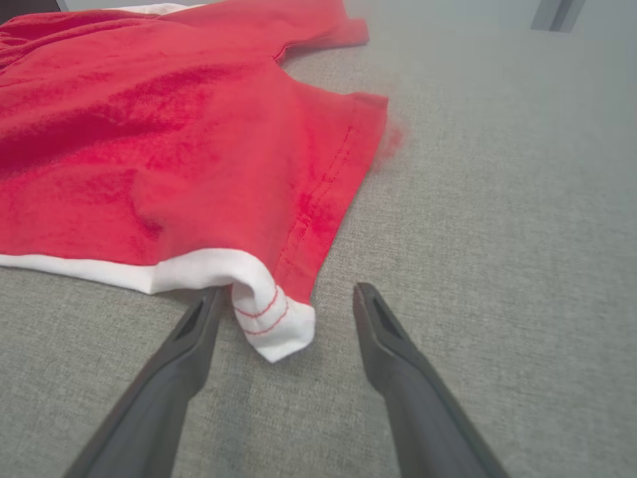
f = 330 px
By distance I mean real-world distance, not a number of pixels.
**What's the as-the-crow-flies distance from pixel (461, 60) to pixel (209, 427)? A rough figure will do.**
About 28 centimeters

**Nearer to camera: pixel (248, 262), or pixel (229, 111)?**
Pixel (248, 262)

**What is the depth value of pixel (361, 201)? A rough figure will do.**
About 16 centimeters

